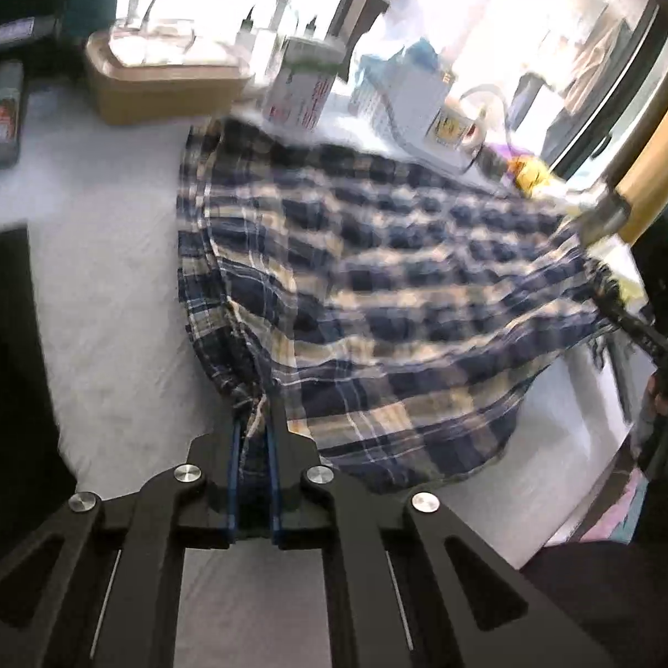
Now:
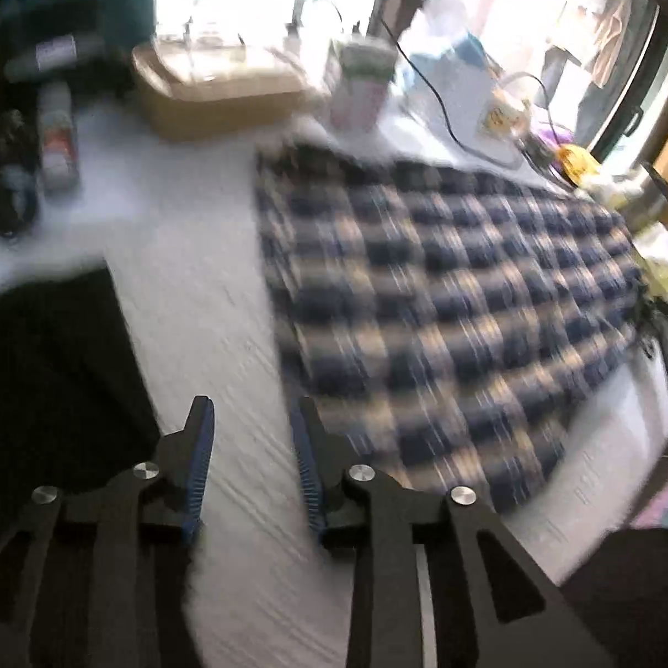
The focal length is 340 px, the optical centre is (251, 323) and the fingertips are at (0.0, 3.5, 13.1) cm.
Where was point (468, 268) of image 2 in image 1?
[390, 246]
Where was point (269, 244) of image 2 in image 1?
[185, 210]
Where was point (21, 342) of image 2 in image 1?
out of view
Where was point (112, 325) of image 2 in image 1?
[19, 284]
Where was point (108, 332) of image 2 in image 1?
[12, 291]
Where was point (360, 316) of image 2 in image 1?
[271, 276]
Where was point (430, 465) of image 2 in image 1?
[341, 416]
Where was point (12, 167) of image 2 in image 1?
out of view
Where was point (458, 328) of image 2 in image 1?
[373, 296]
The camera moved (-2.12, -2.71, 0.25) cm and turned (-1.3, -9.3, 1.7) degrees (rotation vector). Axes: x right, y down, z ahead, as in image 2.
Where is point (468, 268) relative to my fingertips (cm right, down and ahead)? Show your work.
Match in image 1: (390, 246)
Lens distortion: noticeable, but triangulation still works here
With the camera's turn undone = (390, 246) rotated by (1.3, 9.3, -1.7) degrees = (458, 226)
Disparity in y = 226 - 268 = -42 px
Pixels from centre = 226 - 323 = -97 px
Depth = (focal length · move down - pixels from centre · move ahead) / disparity = (340 · (-2.71) - (-97) · 0.25) / (-42) = (-921.4 - (-24.25)) / (-42) = -897.15 / (-42) = 21.4 cm
Right of the camera ≈ 16.2 cm
Down from the camera ≈ -4.1 cm
From the fingertips = (right, down, depth) - fingertips = (16.2, -4.1, 21.4) - (0.0, 3.5, 13.1) = (16.2, -7.6, 8.3) cm
Between the fingers? no
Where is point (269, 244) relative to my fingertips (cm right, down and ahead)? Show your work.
Match in image 1: (185, 210)
Lens distortion: too large to triangulate
Depth by eye ≈ 21.4 cm
Right of the camera = (x - centre x) · depth / focal length = (269 - 251) · 21.4 / 340 = 1.1 cm
Down from the camera = (y - centre y) · depth / focal length = (244 - 323) · 21.4 / 340 = -5.0 cm
From the fingertips = (right, down, depth) - fingertips = (1.1, -5.0, 21.4) - (0.0, 3.5, 13.1) = (1.1, -8.5, 8.3) cm
Between the fingers? no
